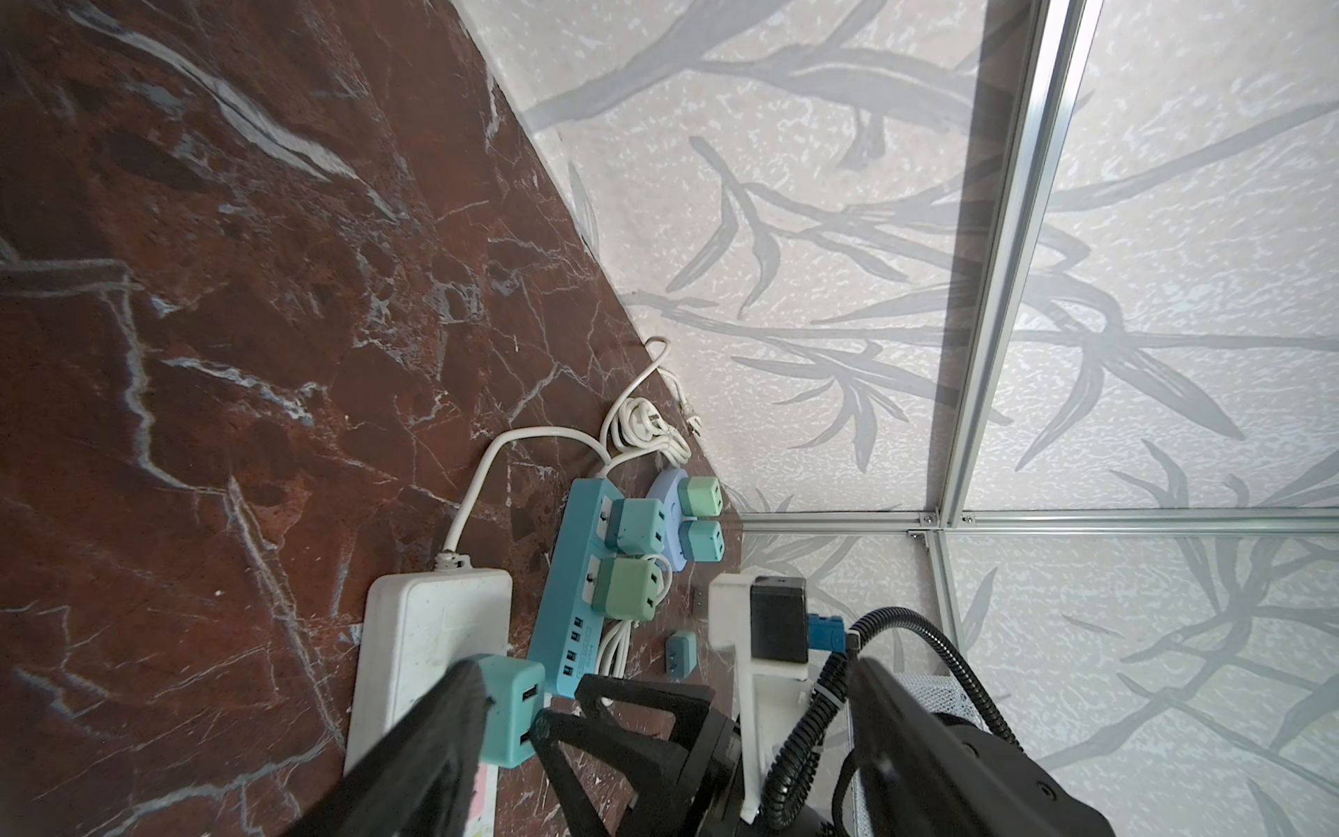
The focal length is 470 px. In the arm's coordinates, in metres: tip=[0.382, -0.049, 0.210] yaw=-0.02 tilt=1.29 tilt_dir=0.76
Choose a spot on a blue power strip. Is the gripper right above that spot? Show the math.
Blue power strip: pixel (569, 626)
Going straight down, the gripper lands at: (133, 637)
Gap right in the image ≈ 0.226 m
Gap up in the image ≈ -0.020 m (measured in the arm's xy plane; from this camera angle, the point appears above the landing spot)
Image right, in the arm's axes = (cos(yaw), sin(yaw)) = (cos(-0.02), sin(-0.02)) = (1.000, -0.020)
Image up, in the arm's axes = (-sin(yaw), cos(yaw)) = (0.020, 1.000)
Move = gap right * image right + gap up * image up = 0.226 * (1.000, -0.020) + (-0.020) * (0.020, 1.000) = (0.226, -0.025) m
New position = tip + move = (0.382, -0.049) + (0.226, -0.025) = (0.608, -0.074) m
Length of the move = sqrt(0.226^2 + (-0.025)^2) = 0.227 m
Lined up (within 0.02 m)? 0.227 >= 0.02, so no
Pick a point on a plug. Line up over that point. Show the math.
Plug: pixel (513, 678)
Going straight down, the gripper lands at: (133, 637)
Gap right in the image ≈ 0.111 m
Gap up in the image ≈ -0.028 m
Image right, in the arm's axes = (cos(yaw), sin(yaw)) = (cos(-0.02), sin(-0.02)) = (1.000, -0.020)
Image up, in the arm's axes = (-sin(yaw), cos(yaw)) = (0.020, 1.000)
Move = gap right * image right + gap up * image up = 0.111 * (1.000, -0.020) + (-0.028) * (0.020, 1.000) = (0.110, -0.030) m
New position = tip + move = (0.382, -0.049) + (0.110, -0.030) = (0.492, -0.079) m
Length of the move = sqrt(0.110^2 + (-0.030)^2) = 0.114 m
Lined up already (within 0.02 m)? 0.114 >= 0.02, so no
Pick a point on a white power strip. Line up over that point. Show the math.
White power strip: pixel (439, 617)
Going straight down, the gripper lands at: (133, 637)
Gap right in the image ≈ 0.103 m
Gap up in the image ≈ -0.003 m
Image right, in the arm's axes = (cos(yaw), sin(yaw)) = (cos(-0.02), sin(-0.02)) = (1.000, -0.020)
Image up, in the arm's axes = (-sin(yaw), cos(yaw)) = (0.020, 1.000)
Move = gap right * image right + gap up * image up = 0.103 * (1.000, -0.020) + (-0.003) * (0.020, 1.000) = (0.103, -0.005) m
New position = tip + move = (0.382, -0.049) + (0.103, -0.005) = (0.485, -0.054) m
Length of the move = sqrt(0.103^2 + (-0.005)^2) = 0.103 m
Lined up already (within 0.02 m)? 0.103 >= 0.02, so no
